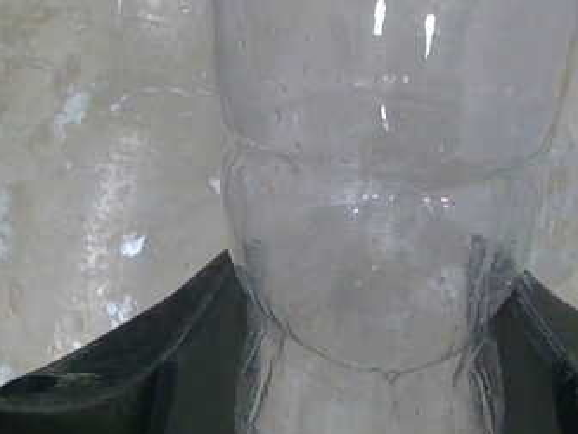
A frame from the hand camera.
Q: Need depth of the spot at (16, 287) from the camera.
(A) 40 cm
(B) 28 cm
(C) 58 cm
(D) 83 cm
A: B
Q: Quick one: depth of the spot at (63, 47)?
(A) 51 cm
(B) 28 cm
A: B
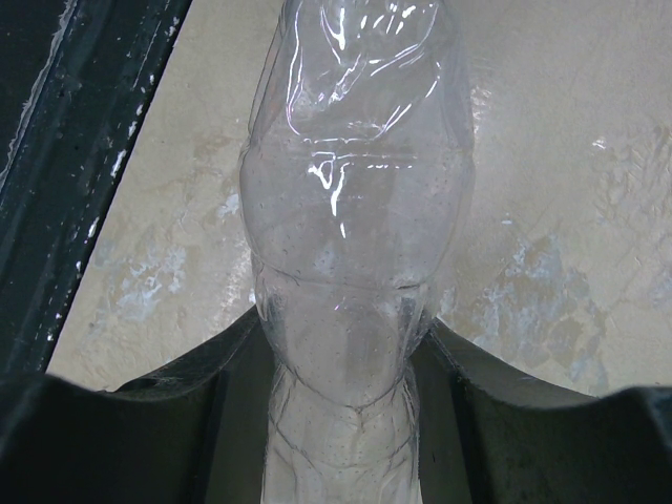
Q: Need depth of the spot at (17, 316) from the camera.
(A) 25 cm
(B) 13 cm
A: A
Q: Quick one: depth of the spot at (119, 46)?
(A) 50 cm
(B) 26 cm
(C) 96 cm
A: B
